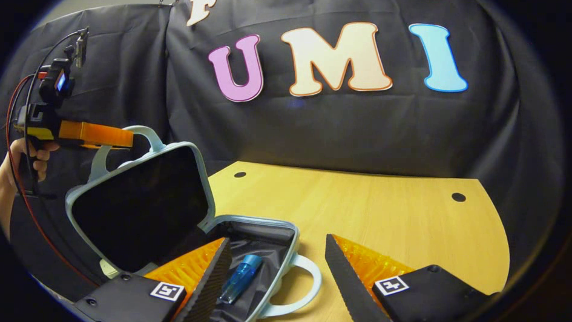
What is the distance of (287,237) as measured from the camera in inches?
15.16

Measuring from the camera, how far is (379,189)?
1.969ft

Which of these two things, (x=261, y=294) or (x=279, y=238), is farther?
(x=279, y=238)

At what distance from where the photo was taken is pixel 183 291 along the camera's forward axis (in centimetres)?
6.3

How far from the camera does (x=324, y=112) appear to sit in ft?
2.266

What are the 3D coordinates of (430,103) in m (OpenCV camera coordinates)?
(0.521, -0.228, 0.526)

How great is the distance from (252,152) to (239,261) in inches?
23.79

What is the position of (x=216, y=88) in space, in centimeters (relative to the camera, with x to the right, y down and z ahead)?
(-32.7, -39.3, 81.8)

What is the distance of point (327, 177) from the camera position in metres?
0.719

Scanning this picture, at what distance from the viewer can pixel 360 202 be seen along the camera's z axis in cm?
54.5

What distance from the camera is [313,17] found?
1.785 feet

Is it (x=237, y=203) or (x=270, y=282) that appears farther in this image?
(x=237, y=203)

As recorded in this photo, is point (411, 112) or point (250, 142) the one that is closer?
point (411, 112)

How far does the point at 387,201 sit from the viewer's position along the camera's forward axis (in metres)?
0.529

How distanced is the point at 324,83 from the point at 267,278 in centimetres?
69.3

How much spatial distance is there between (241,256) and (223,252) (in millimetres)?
312

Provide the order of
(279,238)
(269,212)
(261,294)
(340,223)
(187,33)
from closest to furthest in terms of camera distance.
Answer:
1. (261,294)
2. (279,238)
3. (340,223)
4. (269,212)
5. (187,33)

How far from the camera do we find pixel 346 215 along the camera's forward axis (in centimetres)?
49.3

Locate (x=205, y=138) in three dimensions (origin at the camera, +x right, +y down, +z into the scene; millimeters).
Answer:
(-440, -137, 991)

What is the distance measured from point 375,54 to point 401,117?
0.890 ft

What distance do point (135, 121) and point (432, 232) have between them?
1.302 meters

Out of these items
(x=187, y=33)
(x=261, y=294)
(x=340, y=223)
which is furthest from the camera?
(x=187, y=33)

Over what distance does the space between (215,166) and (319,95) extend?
0.693 metres
